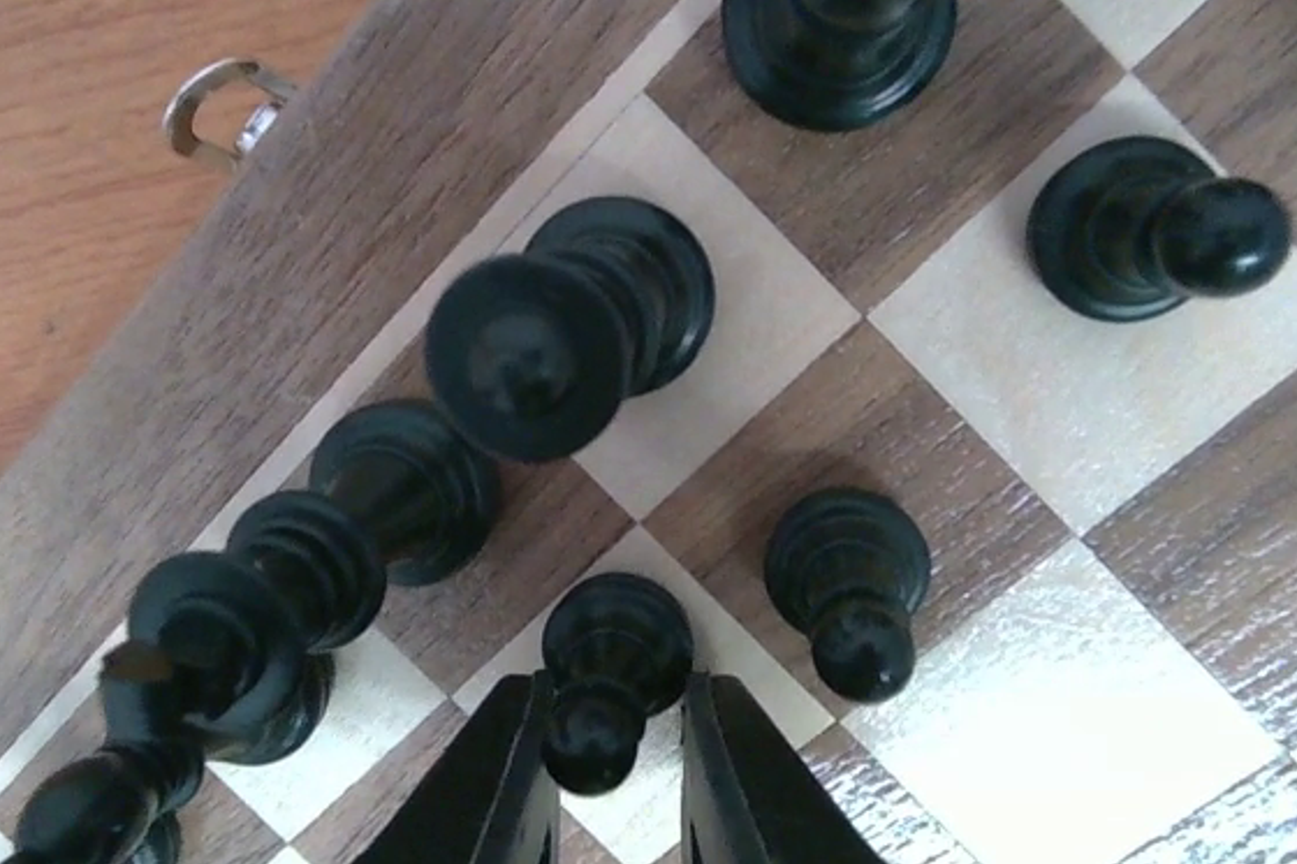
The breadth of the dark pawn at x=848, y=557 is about 15 mm.
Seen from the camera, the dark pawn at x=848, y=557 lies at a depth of 82 mm.
